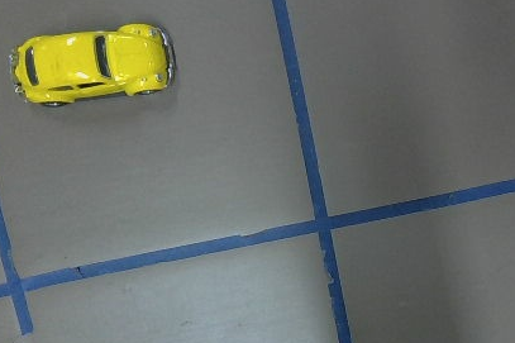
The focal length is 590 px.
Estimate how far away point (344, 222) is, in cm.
45.5
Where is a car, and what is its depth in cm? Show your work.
Pixel: (91, 63)
Endpoints: (11, 75), (173, 54)
Size in the image = √((173 - 11)² + (75 - 54)²) = 163 px
True size ≈ 11.6 cm
Distance = focal length · true size / size in the image = 590 · 11.6 / 163 = 42.0 cm
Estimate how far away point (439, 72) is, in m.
0.445
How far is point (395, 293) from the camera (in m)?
0.462
